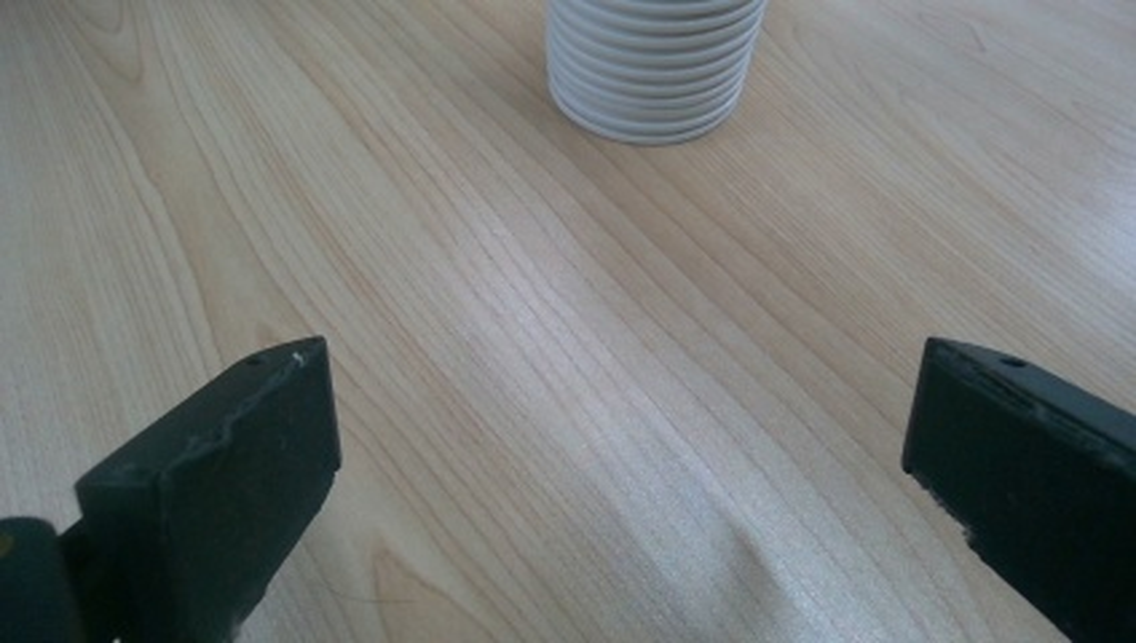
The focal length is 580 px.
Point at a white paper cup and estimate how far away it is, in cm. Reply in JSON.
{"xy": [649, 57], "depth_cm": 17.5}
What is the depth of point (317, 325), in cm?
16.6
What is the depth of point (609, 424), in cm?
15.0
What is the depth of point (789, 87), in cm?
22.1
